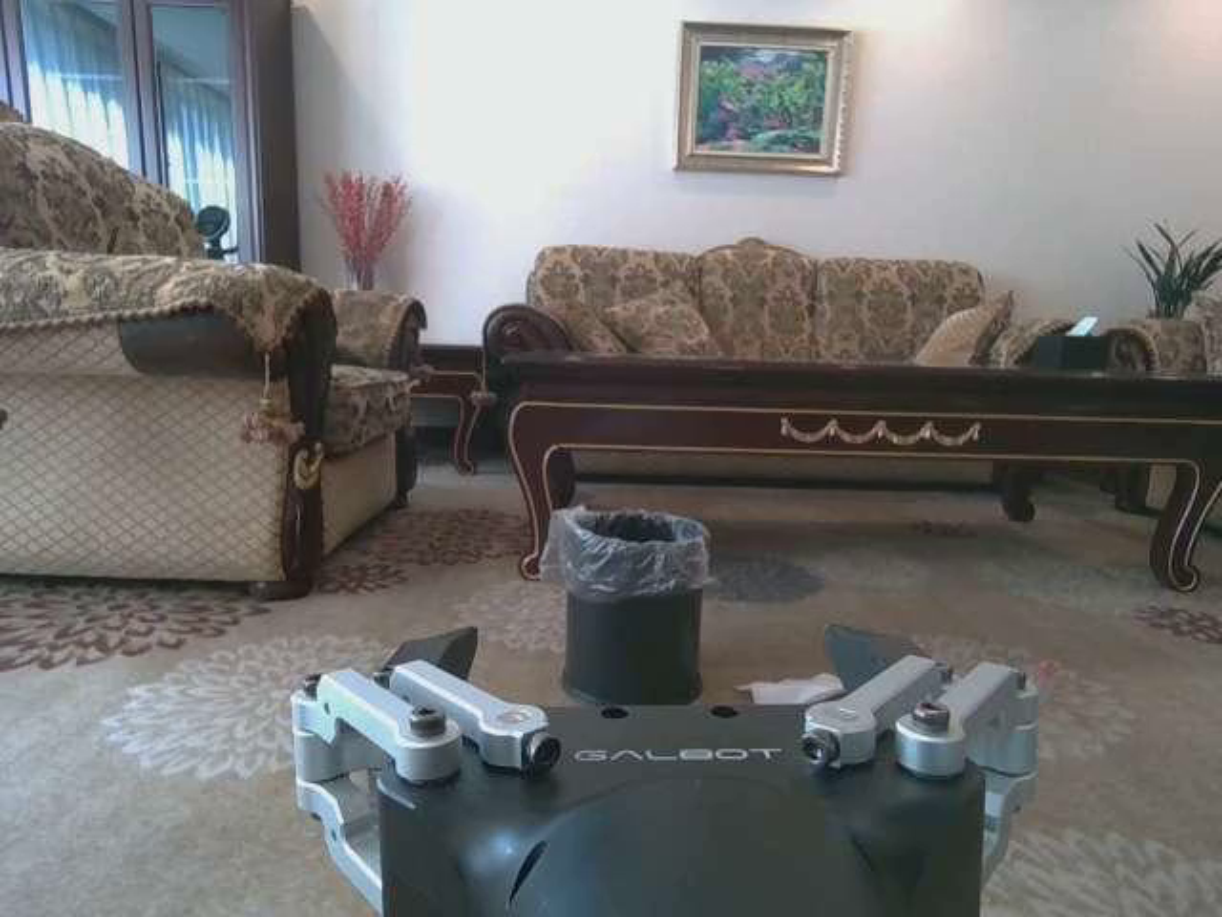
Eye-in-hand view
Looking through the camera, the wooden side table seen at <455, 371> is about 290.2 cm away.
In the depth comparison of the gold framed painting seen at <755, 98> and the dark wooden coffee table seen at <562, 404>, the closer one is the dark wooden coffee table.
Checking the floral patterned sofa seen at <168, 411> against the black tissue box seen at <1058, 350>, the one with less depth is the floral patterned sofa.
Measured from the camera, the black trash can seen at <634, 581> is 108.1 cm away.
